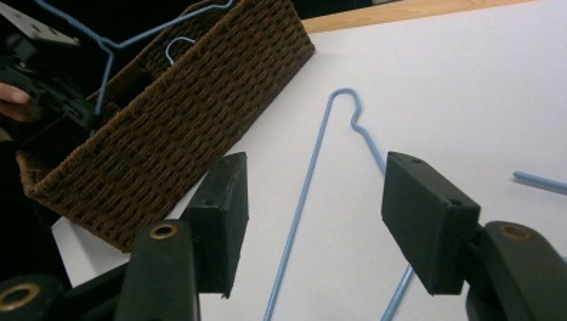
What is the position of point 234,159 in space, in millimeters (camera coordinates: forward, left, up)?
(112, 18, 0)

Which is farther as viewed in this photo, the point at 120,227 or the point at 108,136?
the point at 120,227

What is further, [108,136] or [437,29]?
[437,29]

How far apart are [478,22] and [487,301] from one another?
1.163 ft

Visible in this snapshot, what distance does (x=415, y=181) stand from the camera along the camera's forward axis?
86 mm

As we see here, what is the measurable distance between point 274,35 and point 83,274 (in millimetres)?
383

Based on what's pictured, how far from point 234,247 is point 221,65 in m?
0.326

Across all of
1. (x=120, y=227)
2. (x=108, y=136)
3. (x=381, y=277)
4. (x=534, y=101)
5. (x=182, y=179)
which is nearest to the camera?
(x=381, y=277)

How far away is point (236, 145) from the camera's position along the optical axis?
0.399 metres

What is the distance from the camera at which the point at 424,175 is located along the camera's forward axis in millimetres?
87

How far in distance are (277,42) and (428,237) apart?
1.270ft

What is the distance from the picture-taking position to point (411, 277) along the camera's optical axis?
189mm

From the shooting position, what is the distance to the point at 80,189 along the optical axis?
307mm

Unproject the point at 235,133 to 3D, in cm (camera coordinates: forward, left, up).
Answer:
(40.1, 6.1, 3.4)

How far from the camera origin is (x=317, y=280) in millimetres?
220

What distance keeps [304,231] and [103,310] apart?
0.202 metres

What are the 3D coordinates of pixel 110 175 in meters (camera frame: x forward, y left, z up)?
(0.321, 0.178, -0.016)

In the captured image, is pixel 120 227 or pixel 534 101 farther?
pixel 120 227

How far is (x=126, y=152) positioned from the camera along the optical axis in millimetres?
327

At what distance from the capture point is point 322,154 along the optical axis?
12.10 inches

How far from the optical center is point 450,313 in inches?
6.57

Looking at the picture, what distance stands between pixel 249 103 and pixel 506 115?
10.90 inches

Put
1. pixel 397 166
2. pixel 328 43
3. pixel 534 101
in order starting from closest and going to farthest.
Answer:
pixel 397 166
pixel 534 101
pixel 328 43
